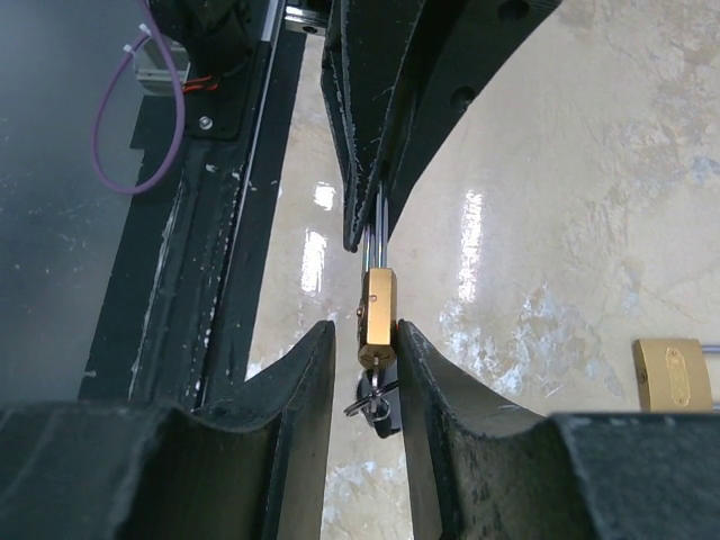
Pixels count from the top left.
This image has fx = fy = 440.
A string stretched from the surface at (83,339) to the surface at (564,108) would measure 53 centimeters.
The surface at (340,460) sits 38 centimeters from the camera.
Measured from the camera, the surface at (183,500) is 4 centimeters away.
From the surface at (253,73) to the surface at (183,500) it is 52 centimeters.
